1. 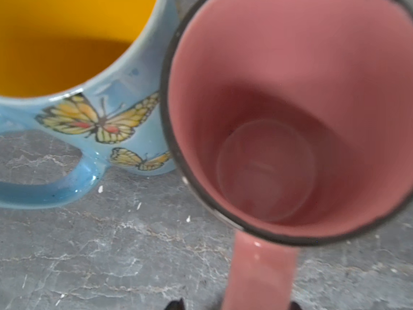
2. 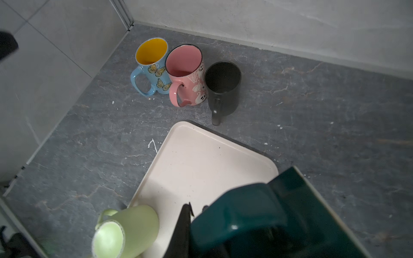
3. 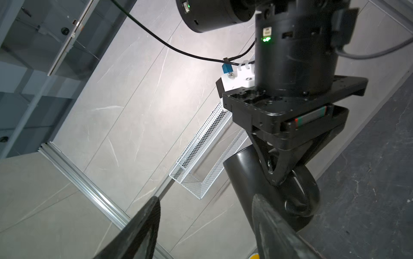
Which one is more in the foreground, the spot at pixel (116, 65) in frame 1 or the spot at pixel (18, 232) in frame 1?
the spot at pixel (116, 65) in frame 1
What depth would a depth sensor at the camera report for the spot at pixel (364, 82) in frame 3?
11.2 cm
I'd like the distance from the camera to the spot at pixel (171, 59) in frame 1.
8.1 cm
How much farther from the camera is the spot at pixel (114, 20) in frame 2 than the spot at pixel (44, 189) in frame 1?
45.3 cm
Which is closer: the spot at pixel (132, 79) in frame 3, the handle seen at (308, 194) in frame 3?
the handle seen at (308, 194) in frame 3
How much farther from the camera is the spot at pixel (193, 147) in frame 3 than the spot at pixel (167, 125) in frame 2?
15.2 cm
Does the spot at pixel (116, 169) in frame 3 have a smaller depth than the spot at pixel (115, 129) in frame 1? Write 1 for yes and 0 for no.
0
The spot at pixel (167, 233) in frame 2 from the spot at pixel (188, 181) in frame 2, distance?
10.6 cm
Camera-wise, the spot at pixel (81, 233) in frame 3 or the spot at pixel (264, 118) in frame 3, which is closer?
the spot at pixel (264, 118) in frame 3
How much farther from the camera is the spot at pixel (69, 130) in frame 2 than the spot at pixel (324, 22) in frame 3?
38.3 cm
